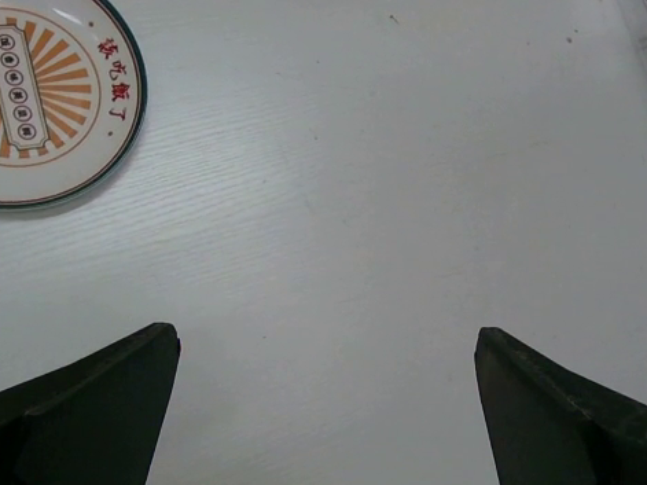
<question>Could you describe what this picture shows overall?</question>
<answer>The view looks down on a mostly bare, pale surface, with two dark gripper fingers reaching in from the bottom corners. Part of a round plate with an orange sunburst pattern and red Chinese characters shows at the top left. A few small dark specks are scattered on the surface.</answer>
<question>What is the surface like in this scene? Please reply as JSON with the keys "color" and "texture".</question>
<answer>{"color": "white or pale grey", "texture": "smooth with a faint wood-like grain"}</answer>
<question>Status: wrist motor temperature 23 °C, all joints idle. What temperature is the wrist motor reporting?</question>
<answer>The wrist motor is reporting 23 °C.</answer>
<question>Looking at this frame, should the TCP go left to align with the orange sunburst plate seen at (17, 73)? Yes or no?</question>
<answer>Yes.</answer>
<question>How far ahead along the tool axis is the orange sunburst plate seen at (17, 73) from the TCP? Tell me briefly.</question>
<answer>26.0 centimeters in the pointing direction.</answer>
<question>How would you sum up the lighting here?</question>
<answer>Dim and cool, with a soft glare</answer>
